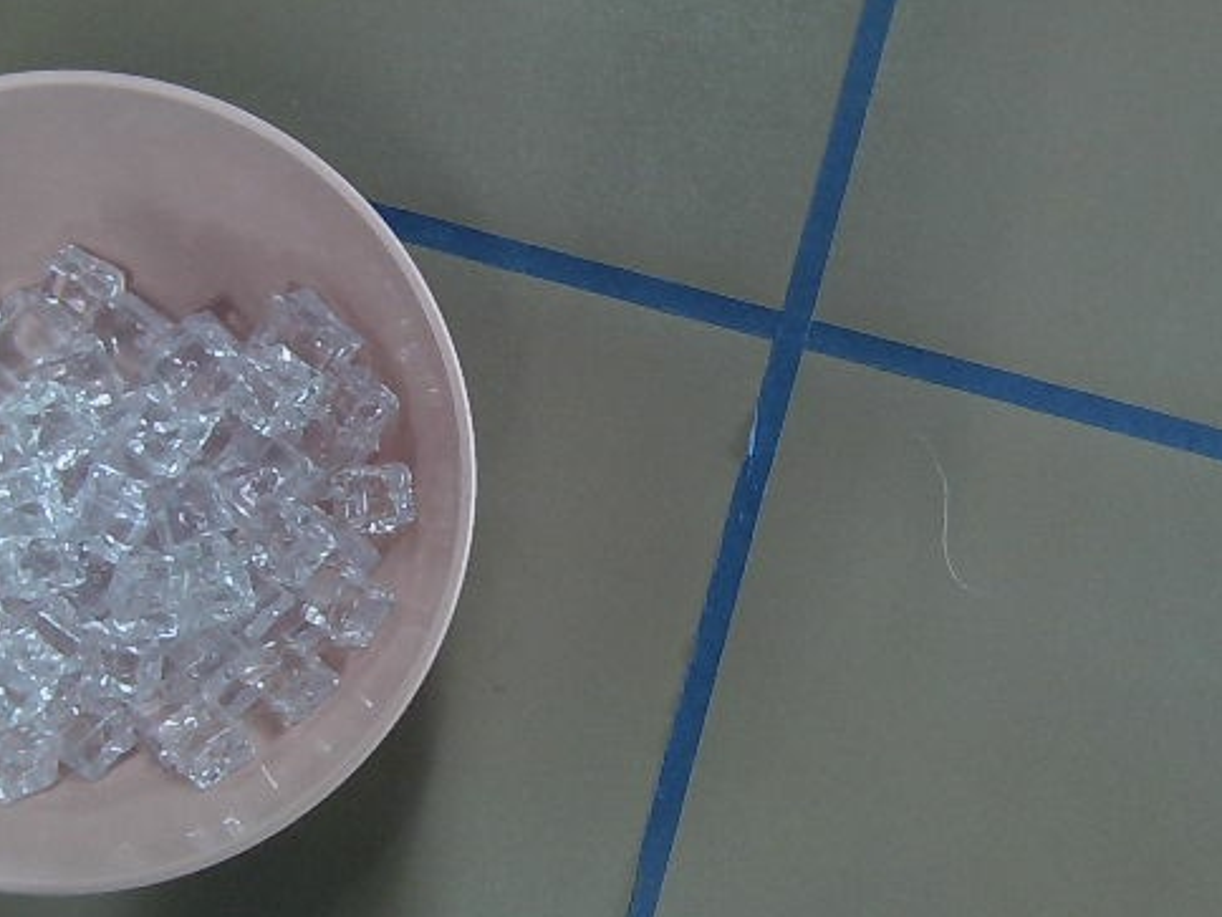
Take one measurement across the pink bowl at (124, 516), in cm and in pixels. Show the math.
Physical span ≈ 19.8 cm
Opposite edges: (124, 77), (124, 885)
Apparent span = 885 - 77 = 808 px
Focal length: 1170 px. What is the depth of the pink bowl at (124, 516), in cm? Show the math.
Distance = focal length · physical span / apparent span = 1170 · 19.8 / 808 = 28.7 cm
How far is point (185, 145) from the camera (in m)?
0.303
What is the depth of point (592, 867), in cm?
38.1
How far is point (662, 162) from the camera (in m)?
0.387
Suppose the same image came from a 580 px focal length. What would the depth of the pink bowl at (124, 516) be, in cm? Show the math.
Distance = focal length · physical span / apparent span = 580 · 19.8 / 808 = 14.2 cm
